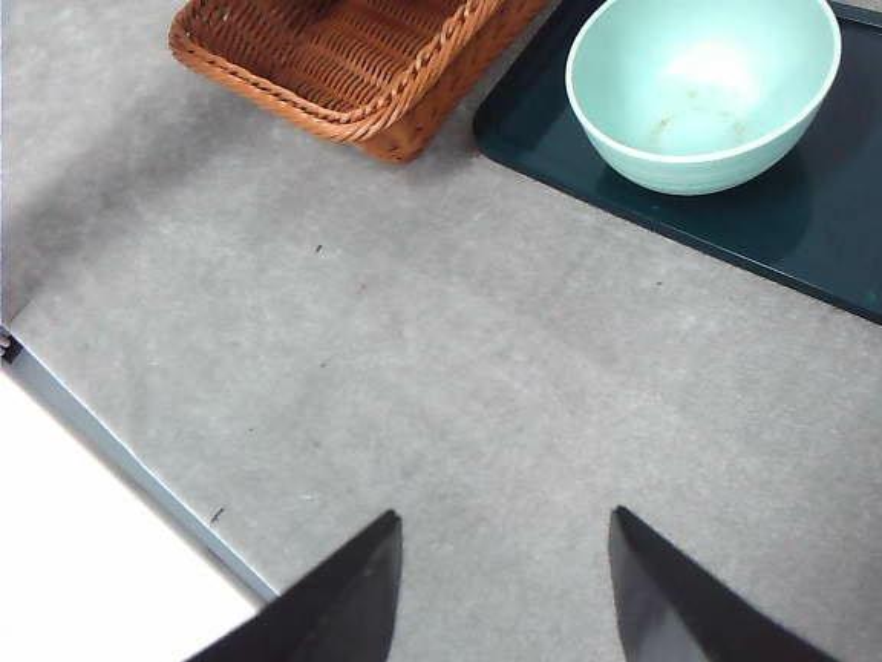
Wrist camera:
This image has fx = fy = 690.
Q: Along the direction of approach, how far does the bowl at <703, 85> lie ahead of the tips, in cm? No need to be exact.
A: 30cm ahead.
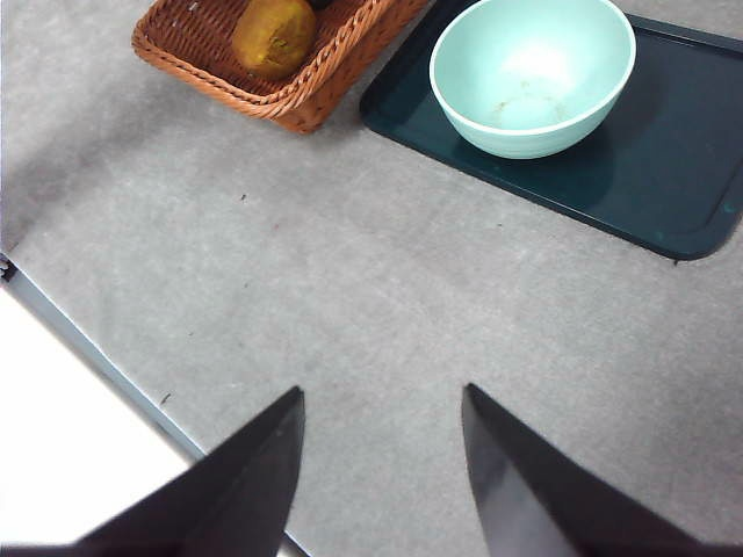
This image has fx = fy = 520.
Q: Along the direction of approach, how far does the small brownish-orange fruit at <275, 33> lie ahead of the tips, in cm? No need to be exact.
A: 34cm ahead.
